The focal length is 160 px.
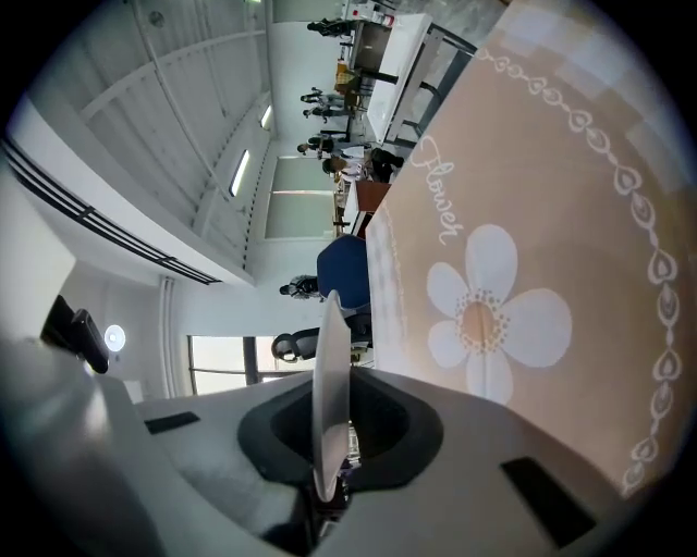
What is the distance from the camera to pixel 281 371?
3273 mm

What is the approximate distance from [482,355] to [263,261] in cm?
401.3

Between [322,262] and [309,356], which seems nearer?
[322,262]

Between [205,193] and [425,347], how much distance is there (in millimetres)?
3027

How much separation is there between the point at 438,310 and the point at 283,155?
6.023m

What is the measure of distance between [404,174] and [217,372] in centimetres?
469.1

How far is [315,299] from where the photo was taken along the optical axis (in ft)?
11.542

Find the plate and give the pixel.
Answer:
(330, 337)

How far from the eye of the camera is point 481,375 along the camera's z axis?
0.124m

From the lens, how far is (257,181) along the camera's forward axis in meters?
3.742

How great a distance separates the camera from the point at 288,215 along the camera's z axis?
12.851ft

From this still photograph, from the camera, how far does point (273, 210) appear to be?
389.3 cm

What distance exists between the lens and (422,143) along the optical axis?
0.190m

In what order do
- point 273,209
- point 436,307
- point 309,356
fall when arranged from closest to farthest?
point 436,307, point 309,356, point 273,209

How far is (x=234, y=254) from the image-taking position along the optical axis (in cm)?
291.5

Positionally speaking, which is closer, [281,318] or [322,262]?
[322,262]

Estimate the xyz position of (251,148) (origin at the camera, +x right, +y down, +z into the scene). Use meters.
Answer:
(-2.299, -3.226, 2.884)

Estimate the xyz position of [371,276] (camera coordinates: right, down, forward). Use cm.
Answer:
(6.4, -2.3, 45.2)
